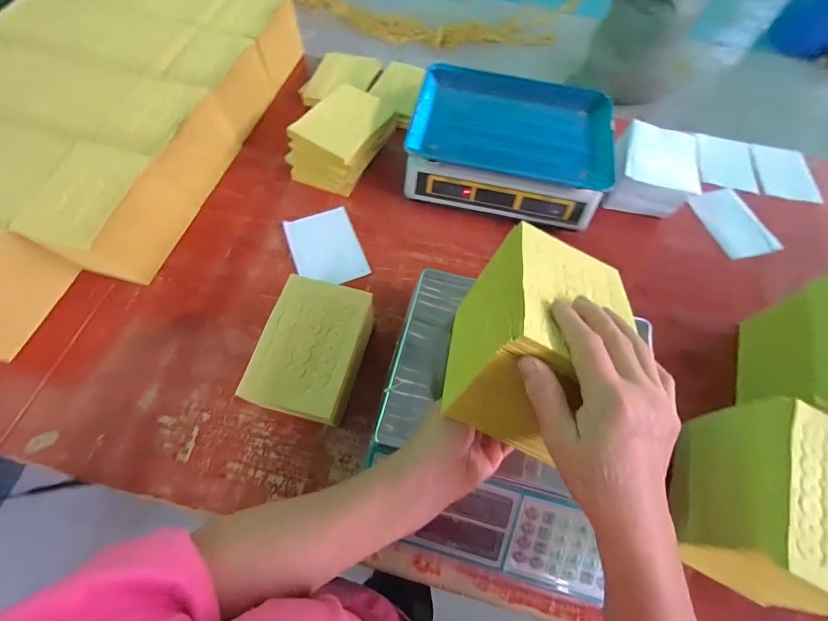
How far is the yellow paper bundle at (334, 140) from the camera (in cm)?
64.0
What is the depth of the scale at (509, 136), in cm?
63.4
